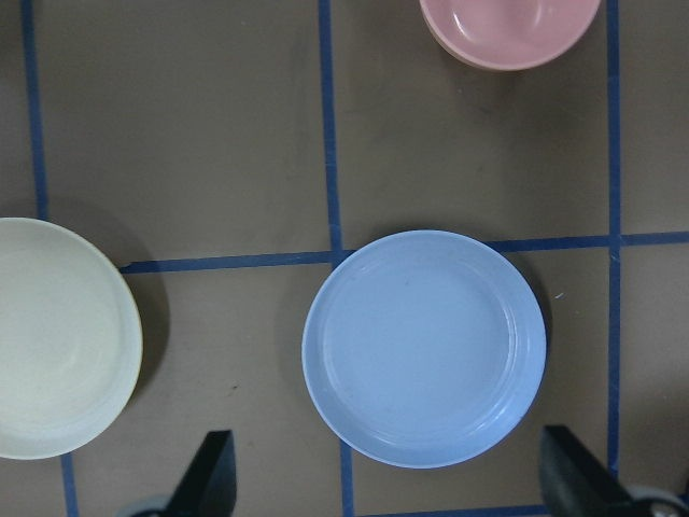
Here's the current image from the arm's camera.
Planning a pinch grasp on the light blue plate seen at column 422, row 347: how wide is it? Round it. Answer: 20 centimeters
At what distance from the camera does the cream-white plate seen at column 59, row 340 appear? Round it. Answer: 43 centimeters
